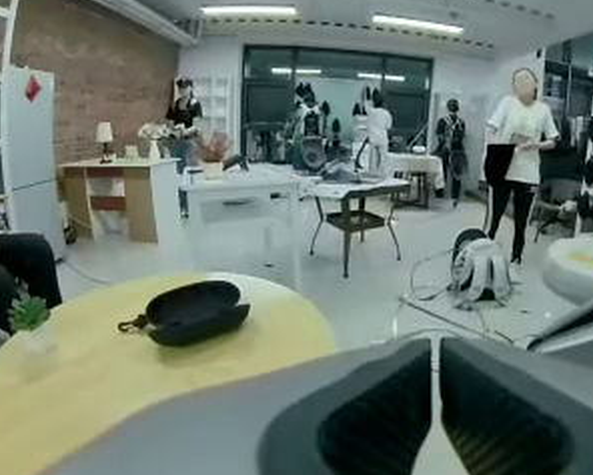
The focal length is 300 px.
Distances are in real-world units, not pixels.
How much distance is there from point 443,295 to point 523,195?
3.399ft

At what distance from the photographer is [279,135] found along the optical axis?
4.95 metres

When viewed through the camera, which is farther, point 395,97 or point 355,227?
point 395,97

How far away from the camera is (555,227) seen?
100.58 inches

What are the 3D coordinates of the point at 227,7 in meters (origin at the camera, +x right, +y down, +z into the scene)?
(-1.044, -2.620, 3.208)

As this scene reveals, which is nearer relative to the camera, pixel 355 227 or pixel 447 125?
pixel 355 227

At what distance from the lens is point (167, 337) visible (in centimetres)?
48.3

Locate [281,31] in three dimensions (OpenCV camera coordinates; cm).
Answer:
(-46.5, -314.7, 429.7)

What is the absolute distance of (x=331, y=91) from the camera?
14.727 feet

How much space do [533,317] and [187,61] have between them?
5759 mm

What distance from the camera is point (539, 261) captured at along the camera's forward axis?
1.95 meters

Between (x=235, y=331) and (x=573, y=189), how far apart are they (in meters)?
3.46

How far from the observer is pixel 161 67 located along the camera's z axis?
4528 mm

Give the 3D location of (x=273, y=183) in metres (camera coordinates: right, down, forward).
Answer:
(-0.120, -0.267, 1.575)

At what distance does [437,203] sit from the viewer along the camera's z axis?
397.8 cm

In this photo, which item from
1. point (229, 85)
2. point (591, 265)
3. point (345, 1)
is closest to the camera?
point (591, 265)

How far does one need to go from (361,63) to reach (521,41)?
2620mm

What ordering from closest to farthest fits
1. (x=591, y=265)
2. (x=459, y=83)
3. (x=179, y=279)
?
(x=179, y=279) < (x=591, y=265) < (x=459, y=83)

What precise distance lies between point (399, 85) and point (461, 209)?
7.456 feet

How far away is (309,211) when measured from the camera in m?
3.67

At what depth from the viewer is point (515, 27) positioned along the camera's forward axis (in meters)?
2.69

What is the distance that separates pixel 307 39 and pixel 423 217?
10.878ft
